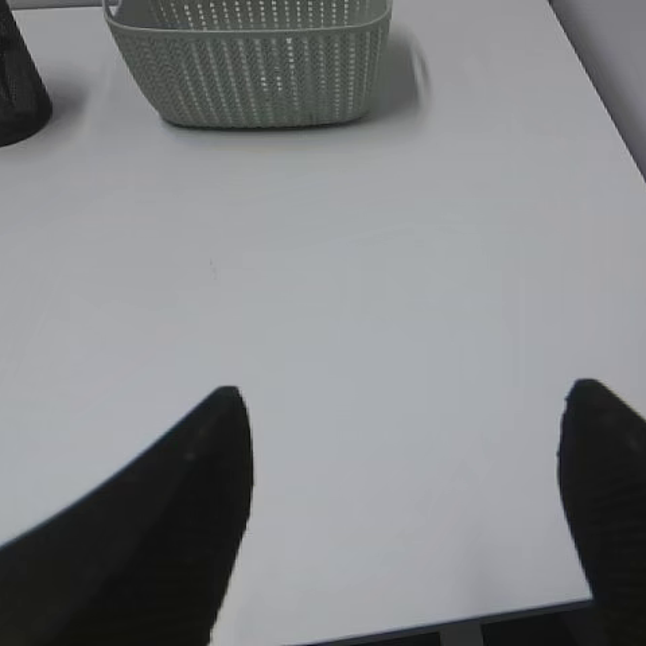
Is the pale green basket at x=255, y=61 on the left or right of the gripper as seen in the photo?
left

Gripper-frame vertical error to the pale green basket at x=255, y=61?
33 mm up

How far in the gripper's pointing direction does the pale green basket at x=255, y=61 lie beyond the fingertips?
approximately 382 mm

